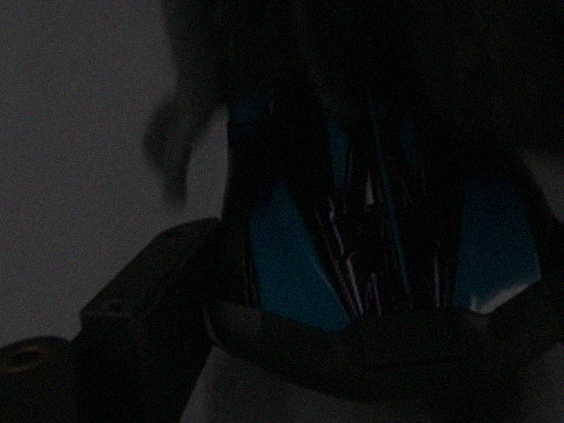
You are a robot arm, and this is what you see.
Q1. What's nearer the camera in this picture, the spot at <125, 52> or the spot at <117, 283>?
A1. Comparing the spot at <125, 52> with the spot at <117, 283>, the nearer to the camera is the spot at <117, 283>.

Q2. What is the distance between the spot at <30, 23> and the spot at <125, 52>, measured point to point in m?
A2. In the real scene, the spot at <30, 23> and the spot at <125, 52> are separated by 0.039 meters, point to point.

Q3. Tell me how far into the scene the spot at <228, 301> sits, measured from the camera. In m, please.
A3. The spot at <228, 301> sits 0.079 meters from the camera.

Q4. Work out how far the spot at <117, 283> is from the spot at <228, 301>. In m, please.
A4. The straight-line distance between the spot at <117, 283> and the spot at <228, 301> is 0.017 meters.

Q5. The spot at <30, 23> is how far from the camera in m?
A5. The depth at the spot at <30, 23> is 0.175 meters.

